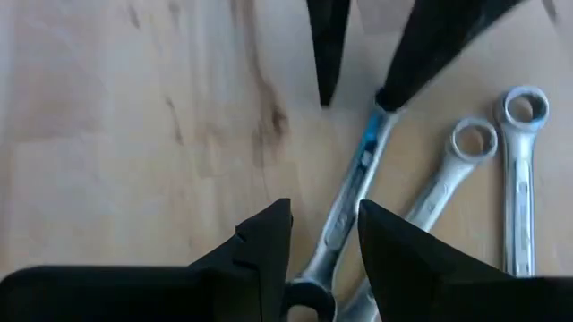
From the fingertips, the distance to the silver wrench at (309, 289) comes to 0.031 m.
